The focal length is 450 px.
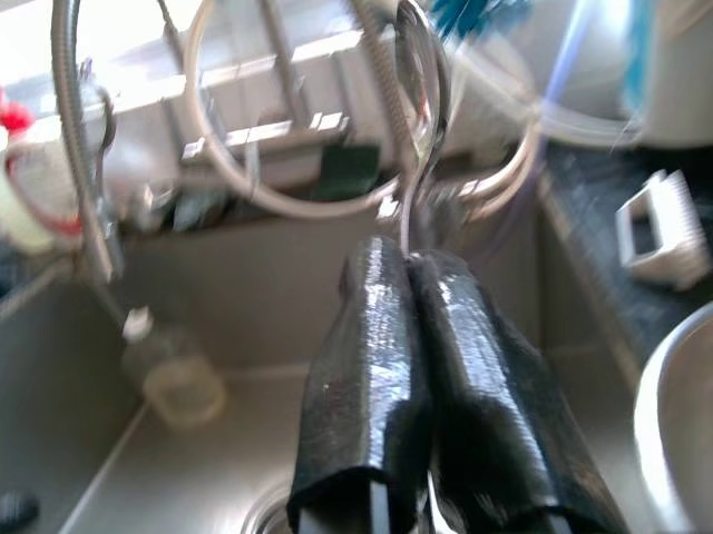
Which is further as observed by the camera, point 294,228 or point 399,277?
point 294,228

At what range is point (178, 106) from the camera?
1.593 feet

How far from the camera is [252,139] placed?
0.428m

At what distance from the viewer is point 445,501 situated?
63mm

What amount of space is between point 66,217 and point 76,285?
81 millimetres

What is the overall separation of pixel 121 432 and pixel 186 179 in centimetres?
33.0

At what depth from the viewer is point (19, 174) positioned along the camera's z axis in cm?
48.7

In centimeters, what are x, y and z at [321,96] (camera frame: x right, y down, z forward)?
(-3.4, -16.2, 42.4)

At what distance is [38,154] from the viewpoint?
18.77 inches

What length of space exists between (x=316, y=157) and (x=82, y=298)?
33.5 centimetres

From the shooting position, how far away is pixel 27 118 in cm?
48.0

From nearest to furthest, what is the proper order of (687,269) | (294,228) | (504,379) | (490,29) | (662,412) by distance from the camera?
(504,379), (662,412), (687,269), (490,29), (294,228)

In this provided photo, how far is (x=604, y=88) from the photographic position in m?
0.381

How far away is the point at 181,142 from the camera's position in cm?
50.9

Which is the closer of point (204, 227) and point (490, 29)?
point (490, 29)

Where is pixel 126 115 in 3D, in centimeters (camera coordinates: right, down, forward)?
(-26.0, -16.9, 49.6)

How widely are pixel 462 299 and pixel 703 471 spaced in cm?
13.4

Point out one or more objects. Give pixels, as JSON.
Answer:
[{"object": "metal spoon", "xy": [421, 121]}]
